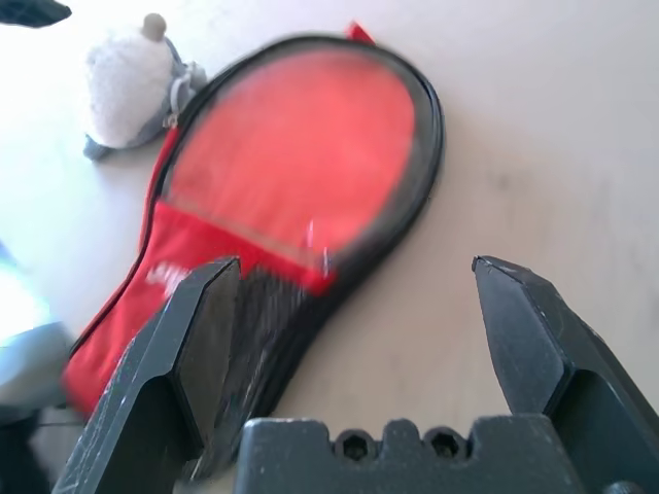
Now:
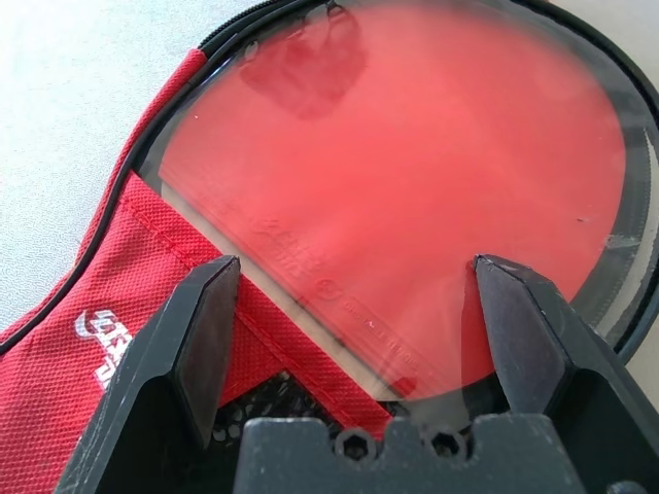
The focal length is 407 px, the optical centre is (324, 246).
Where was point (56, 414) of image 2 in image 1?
hidden
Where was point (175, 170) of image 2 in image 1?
[197, 200]
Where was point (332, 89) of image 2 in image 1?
[269, 136]
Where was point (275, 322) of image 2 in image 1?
[267, 252]
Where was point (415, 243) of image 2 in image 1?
[328, 197]
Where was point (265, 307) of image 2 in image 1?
[261, 247]
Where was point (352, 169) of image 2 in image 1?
[289, 172]
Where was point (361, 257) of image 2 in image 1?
[303, 212]
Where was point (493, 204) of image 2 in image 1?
[363, 168]
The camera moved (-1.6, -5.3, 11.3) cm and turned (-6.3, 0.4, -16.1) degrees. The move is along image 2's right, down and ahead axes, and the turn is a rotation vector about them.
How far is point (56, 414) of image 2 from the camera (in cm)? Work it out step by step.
In image 1: hidden, so can't triangulate
Depth by eye: about 10.9 cm
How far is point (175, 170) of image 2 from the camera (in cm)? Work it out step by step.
In image 1: (197, 200)
Lens distortion: small
Without the rotation = (197, 200) rotated by (6.3, -0.4, 16.1) degrees = (215, 119)
Shift in y = 119 - 170 = -51 px
Pixels from centre = 119 - 246 = -127 px
Depth = (focal length * move down - pixels from centre * move ahead) / shift = (407 * (-5.3) - (-127) * 11.3) / (-51) = (-2157.1 - (-1435.1)) / (-51) = -722 / (-51) = 14.2 cm
